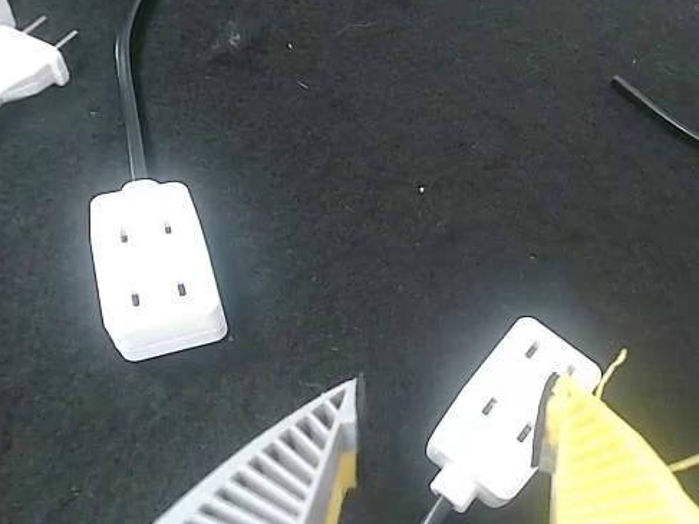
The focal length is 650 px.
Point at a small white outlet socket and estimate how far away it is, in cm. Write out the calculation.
Position in the image: (497, 418)
Edges: (448, 503), (562, 339)
Size in the image = √((562 - 448)² + (503 - 339)²) = 200 px
Actual size ≈ 5.5 cm
Distance = focal length × actual size / size in the image = 650 × 5.5 / 200 = 17.9 cm
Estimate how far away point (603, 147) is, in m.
0.274
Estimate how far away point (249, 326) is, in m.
0.201
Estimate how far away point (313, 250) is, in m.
0.220
